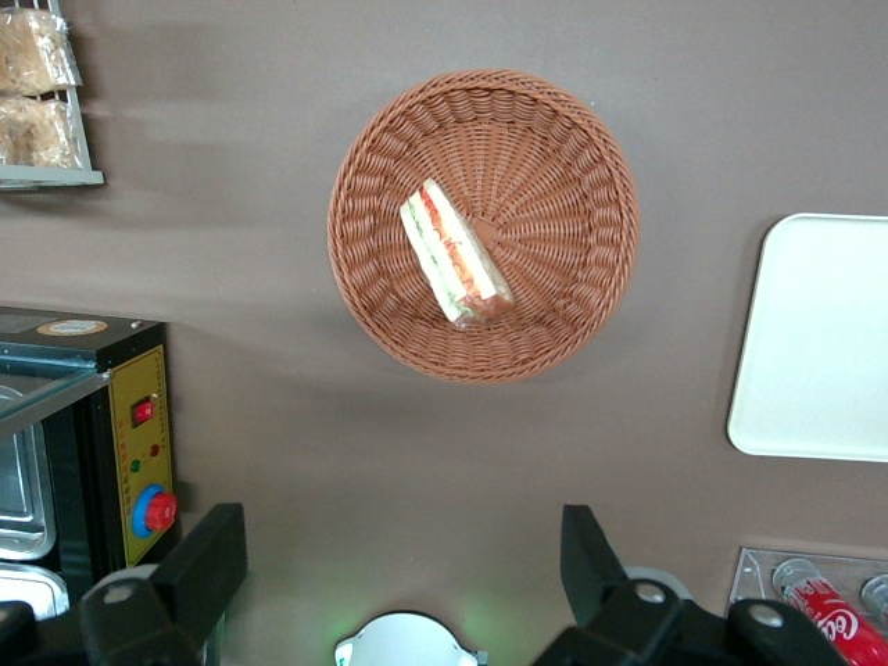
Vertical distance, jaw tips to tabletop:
429 millimetres
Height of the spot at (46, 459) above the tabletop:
129 millimetres
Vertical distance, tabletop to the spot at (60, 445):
135 millimetres
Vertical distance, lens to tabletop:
572 millimetres
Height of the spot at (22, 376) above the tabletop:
145 millimetres
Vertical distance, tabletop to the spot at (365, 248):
25 millimetres
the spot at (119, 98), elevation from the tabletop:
0 millimetres
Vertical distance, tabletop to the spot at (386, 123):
56 millimetres
